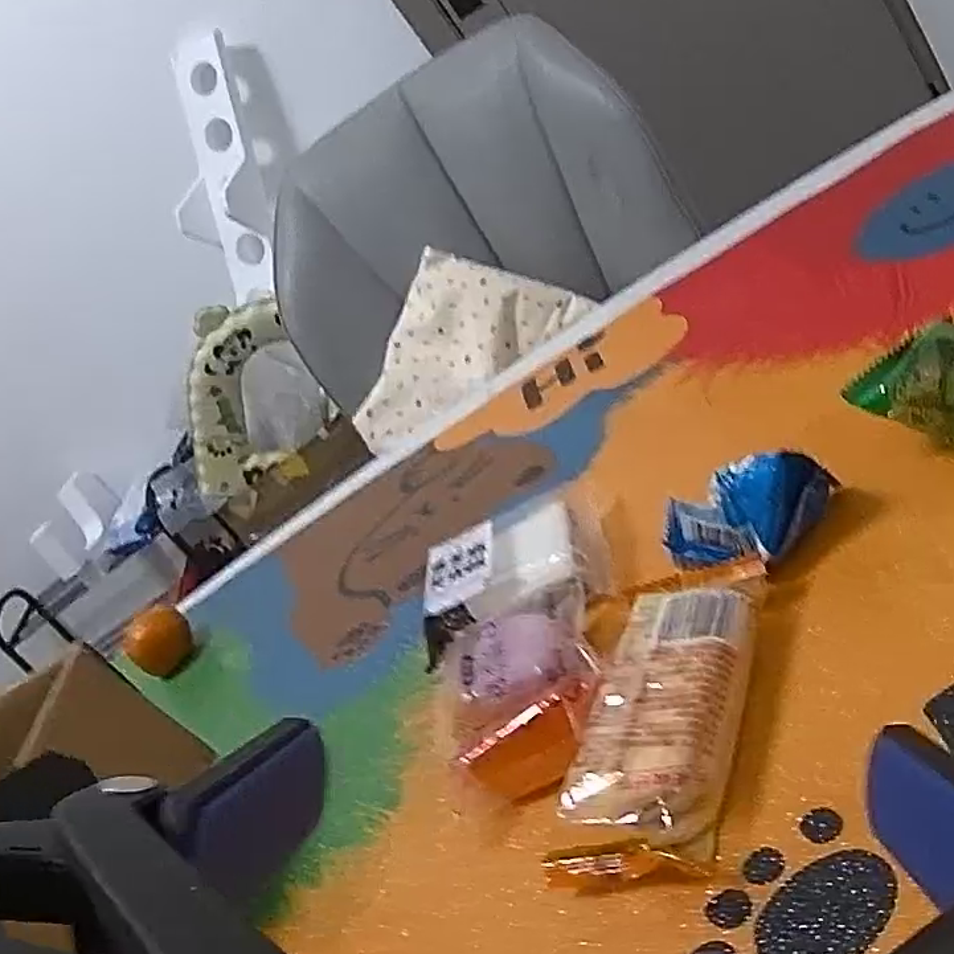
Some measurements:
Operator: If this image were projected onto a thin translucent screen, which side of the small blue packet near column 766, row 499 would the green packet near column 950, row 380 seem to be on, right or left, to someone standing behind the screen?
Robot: left
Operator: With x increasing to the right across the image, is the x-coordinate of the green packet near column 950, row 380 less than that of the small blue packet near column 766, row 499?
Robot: no
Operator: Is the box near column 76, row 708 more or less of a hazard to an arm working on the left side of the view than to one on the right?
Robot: more
